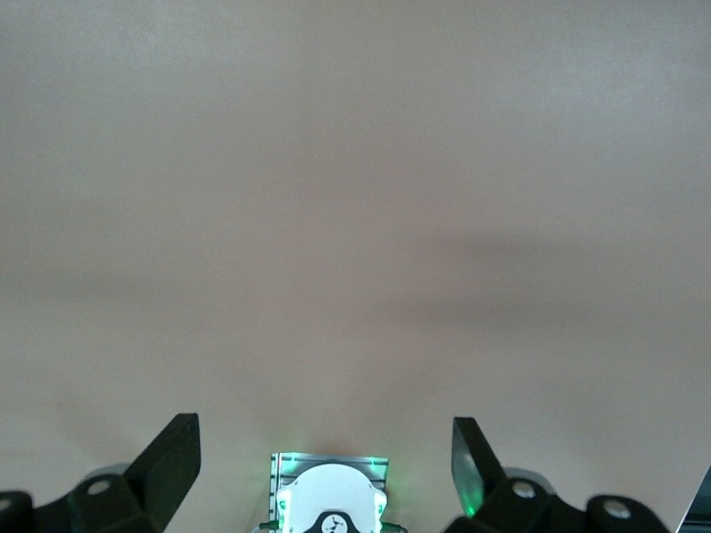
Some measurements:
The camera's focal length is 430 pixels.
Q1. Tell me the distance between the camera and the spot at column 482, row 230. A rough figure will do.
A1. 595 mm.

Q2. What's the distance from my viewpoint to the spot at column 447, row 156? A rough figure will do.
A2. 559 mm.

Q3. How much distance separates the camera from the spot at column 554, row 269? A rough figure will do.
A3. 619 mm.

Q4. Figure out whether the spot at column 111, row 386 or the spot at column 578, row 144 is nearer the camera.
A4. The spot at column 578, row 144.

